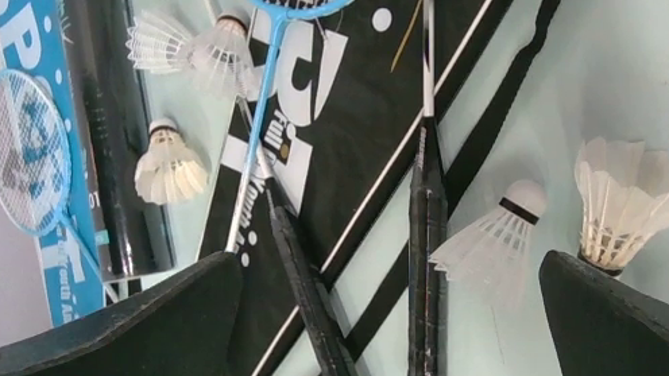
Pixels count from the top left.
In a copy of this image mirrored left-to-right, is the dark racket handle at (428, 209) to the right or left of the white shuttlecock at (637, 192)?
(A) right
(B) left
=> (A) right
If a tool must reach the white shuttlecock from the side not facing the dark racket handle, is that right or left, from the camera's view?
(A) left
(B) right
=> (B) right
